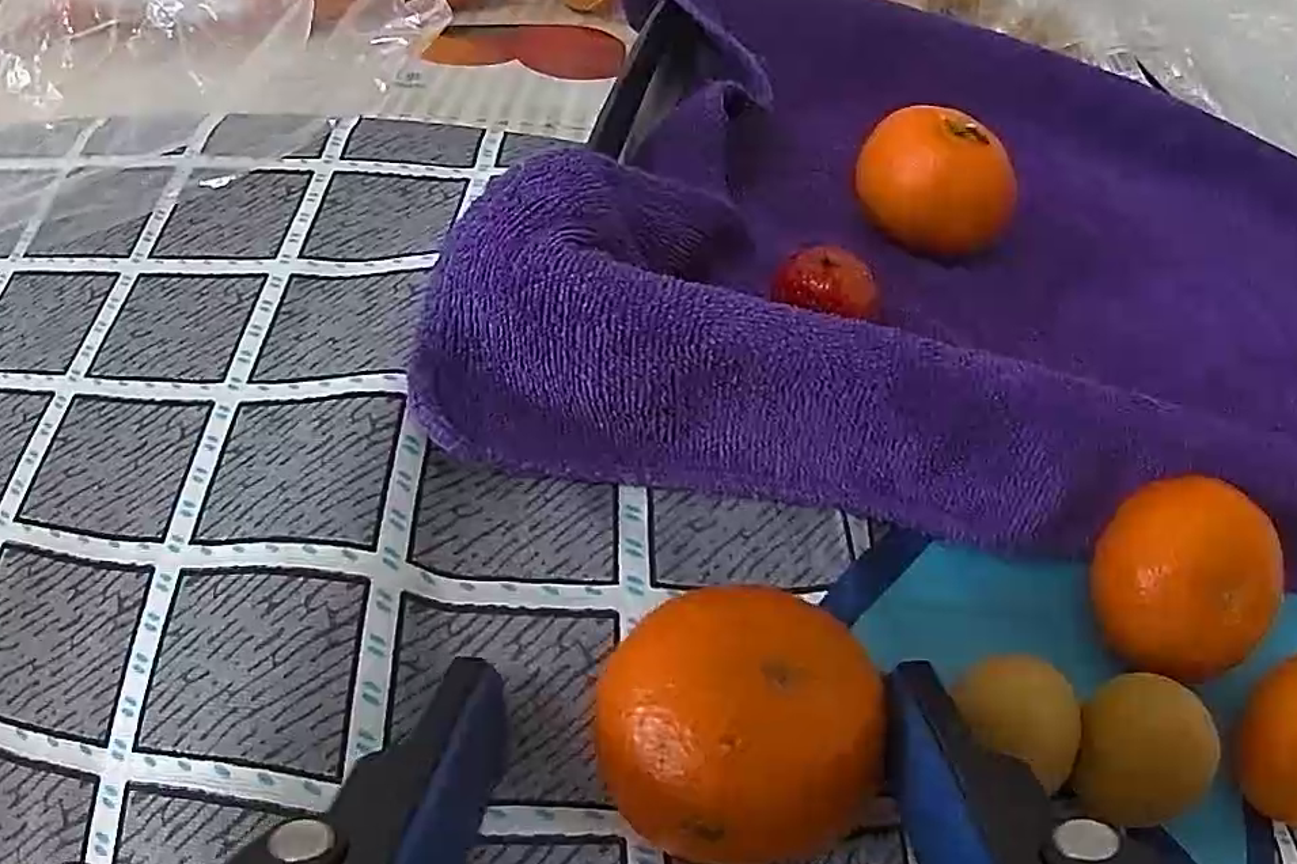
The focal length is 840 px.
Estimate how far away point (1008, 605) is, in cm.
14.9
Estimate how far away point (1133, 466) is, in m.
0.14
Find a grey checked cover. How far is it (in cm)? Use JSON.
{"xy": [60, 549], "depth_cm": 12.2}
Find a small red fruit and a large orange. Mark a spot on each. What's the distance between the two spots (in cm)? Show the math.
Small red fruit: pixel (822, 279), depth ~ 16.8 cm
Large orange: pixel (739, 713), depth ~ 9.8 cm
Difference across the image ~ 7.2 cm
Depth difference = 16.8 - 9.8 = 7.0 cm
Straight-line distance = sqrt(difference across the image**2 + depth difference**2) = sqrt(7.2**2 + 7.0**2) = 10.0 cm
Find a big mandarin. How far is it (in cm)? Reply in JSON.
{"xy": [935, 174], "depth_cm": 19.1}
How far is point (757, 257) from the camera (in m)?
0.20
